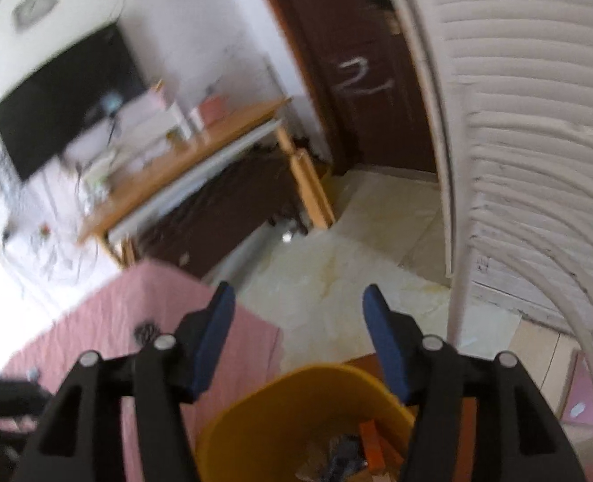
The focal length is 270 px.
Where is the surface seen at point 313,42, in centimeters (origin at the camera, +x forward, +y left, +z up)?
(139.1, -10.7, 123.3)

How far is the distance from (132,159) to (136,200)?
0.657m

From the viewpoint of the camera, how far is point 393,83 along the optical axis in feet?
4.053

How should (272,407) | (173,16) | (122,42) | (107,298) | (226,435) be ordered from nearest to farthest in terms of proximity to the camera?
(226,435) < (272,407) < (107,298) < (122,42) < (173,16)

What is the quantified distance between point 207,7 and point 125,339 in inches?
79.95

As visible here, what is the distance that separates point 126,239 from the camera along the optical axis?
1.366m

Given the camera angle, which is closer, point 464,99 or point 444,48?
point 464,99

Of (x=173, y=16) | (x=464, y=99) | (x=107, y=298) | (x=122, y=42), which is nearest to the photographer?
(x=464, y=99)

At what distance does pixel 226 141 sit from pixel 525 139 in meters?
1.113

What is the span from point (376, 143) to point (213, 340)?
177.2cm

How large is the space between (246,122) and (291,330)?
931 millimetres

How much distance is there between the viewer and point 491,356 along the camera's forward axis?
2.173 ft

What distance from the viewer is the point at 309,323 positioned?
3.615 ft

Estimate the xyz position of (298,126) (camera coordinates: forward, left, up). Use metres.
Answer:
(1.995, -0.013, 0.885)

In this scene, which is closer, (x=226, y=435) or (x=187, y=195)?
(x=226, y=435)

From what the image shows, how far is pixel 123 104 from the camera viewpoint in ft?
3.942

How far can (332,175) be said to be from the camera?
6.500 feet

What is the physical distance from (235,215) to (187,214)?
23.0 centimetres

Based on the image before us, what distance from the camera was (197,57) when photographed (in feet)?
4.589

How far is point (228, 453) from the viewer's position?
0.242 metres

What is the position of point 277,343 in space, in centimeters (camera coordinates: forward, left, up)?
(48.0, 3.5, -18.9)

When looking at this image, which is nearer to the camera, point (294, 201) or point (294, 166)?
point (294, 166)

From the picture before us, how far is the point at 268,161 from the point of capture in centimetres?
133.9
